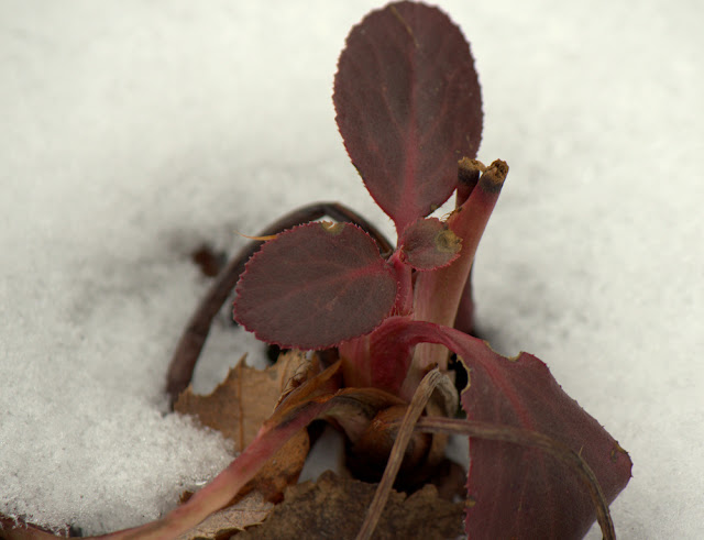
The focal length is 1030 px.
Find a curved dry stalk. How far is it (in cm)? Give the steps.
Location: (232, 277)
Edges: (166, 376), (342, 205)
Apparent size = √((342 - 166)² + (376 - 205)²) = 245 px
Actual size ≈ 6.1 cm
Depth = focal length · actual size / apparent size = 1030 · 6.1 / 245 = 25.6 cm
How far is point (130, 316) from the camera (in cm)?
26.8
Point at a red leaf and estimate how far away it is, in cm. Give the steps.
Location: (315, 287)
Edges: (234, 305), (392, 271)
Apparent size = √((392 - 234)² + (305 - 271)²) = 162 px
Actual size ≈ 3.3 cm
Depth = focal length · actual size / apparent size = 1030 · 3.3 / 162 = 21.0 cm
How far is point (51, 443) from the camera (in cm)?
23.5
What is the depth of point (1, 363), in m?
0.243
